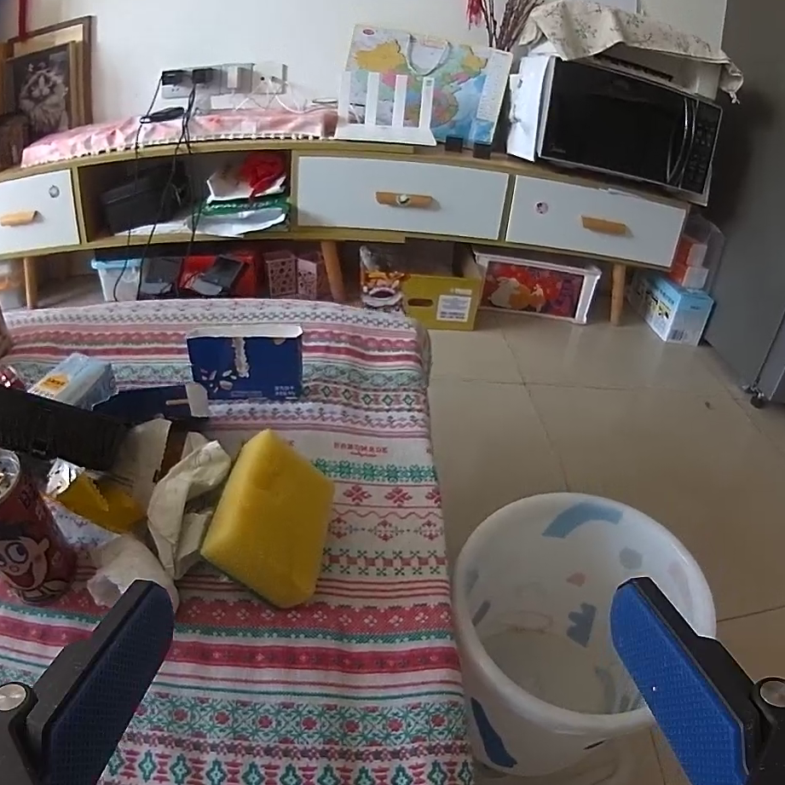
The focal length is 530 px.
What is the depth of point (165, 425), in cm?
31.1
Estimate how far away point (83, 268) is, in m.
1.326
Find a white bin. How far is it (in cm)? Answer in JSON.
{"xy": [540, 570], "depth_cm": 42.5}
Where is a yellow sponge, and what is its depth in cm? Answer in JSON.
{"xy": [265, 539], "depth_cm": 25.8}
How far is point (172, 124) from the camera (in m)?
0.976
